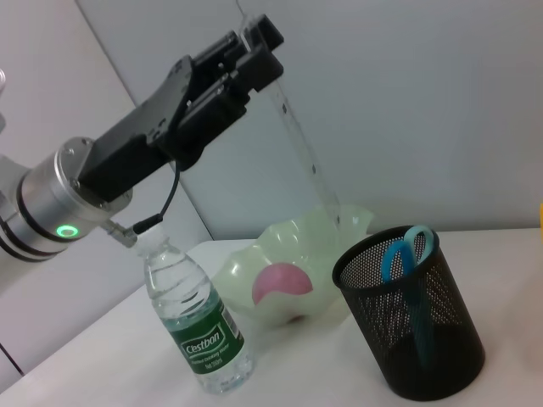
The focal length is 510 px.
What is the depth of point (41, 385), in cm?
74.2
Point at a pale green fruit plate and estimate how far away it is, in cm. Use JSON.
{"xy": [308, 242], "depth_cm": 68.7}
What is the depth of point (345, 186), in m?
0.678
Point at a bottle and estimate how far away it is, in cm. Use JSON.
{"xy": [187, 303], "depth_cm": 48.0}
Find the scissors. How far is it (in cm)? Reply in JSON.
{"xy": [416, 297], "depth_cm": 35.1}
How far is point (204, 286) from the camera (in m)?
0.494
